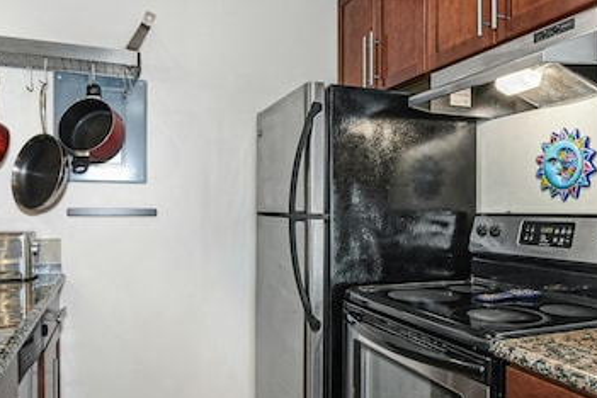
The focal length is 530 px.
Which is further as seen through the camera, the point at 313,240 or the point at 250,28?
the point at 250,28

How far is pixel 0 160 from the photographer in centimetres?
232

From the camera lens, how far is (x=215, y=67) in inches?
106

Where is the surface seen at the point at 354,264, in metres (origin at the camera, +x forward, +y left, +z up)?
(2.02, -0.22, -0.25)

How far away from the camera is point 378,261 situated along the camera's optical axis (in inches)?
80.7

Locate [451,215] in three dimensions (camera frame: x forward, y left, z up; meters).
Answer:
(2.20, -0.65, -0.07)

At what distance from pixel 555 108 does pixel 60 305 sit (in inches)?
86.8

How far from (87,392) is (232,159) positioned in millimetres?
1293

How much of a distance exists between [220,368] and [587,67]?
2.08 meters

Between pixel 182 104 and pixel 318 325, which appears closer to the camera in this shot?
pixel 318 325

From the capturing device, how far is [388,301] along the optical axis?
5.60 feet

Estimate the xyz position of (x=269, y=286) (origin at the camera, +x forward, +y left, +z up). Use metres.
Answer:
(2.43, 0.13, -0.41)

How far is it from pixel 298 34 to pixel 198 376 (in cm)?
184

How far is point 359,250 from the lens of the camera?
203 centimetres

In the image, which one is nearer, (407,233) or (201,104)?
(407,233)

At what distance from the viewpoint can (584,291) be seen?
5.42 feet

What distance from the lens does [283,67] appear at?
111 inches

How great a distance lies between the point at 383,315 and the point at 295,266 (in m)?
0.48

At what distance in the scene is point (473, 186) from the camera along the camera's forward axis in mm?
2269

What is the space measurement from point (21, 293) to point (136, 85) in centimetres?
111

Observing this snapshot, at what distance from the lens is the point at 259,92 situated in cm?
277
